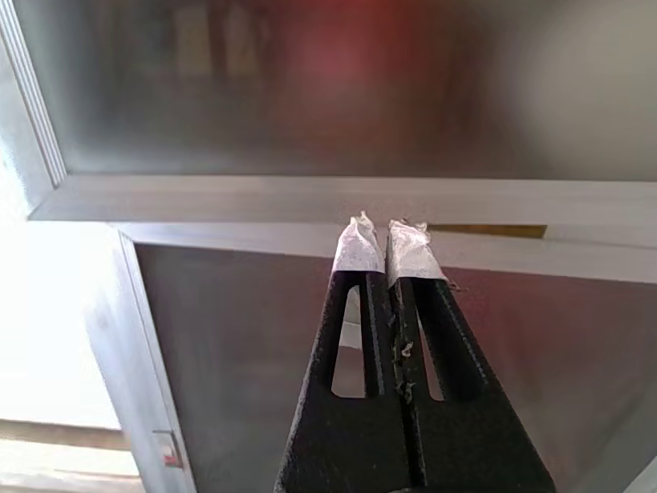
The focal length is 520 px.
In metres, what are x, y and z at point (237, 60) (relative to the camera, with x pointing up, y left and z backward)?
(0.117, 0.058, -0.330)

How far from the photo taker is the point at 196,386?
0.53 m

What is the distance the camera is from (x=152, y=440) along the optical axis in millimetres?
604

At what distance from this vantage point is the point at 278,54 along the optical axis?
0.33m

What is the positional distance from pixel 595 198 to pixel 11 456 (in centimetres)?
116.5

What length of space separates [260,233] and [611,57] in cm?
26.4

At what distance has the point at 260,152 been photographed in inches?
14.59

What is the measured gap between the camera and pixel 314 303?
448mm

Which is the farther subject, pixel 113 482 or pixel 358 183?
pixel 113 482

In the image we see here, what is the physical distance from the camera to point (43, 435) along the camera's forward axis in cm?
101.0

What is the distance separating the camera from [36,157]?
0.38 metres

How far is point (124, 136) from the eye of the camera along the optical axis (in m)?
0.37

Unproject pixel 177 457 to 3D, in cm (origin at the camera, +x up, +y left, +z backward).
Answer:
(-25.7, 18.5, -62.6)

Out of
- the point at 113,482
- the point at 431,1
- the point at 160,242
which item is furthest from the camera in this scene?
the point at 113,482

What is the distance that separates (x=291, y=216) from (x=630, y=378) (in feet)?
1.19

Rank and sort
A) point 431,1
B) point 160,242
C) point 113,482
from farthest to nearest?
point 113,482 → point 160,242 → point 431,1

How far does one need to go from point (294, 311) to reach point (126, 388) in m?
0.22

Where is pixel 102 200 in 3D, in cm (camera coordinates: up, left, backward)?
(3.5, 17.1, -39.3)

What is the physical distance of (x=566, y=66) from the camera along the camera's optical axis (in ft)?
1.06

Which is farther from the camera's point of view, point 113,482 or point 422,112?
point 113,482

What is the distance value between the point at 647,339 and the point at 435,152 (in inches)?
10.43

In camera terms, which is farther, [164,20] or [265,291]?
[265,291]

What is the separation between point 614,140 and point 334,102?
7.57 inches
